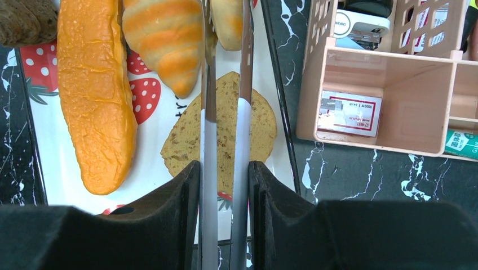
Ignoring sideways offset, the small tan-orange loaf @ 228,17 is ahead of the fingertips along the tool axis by 12.5 cm.
